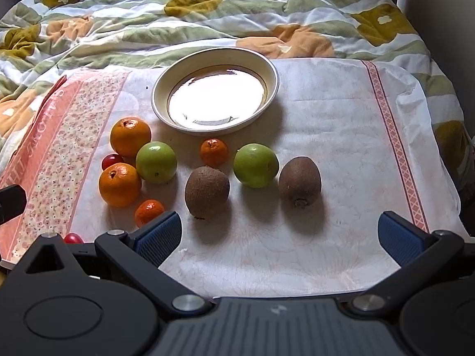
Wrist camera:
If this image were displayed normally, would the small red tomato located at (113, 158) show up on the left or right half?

left

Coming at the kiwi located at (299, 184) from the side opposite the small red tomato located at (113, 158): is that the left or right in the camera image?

right

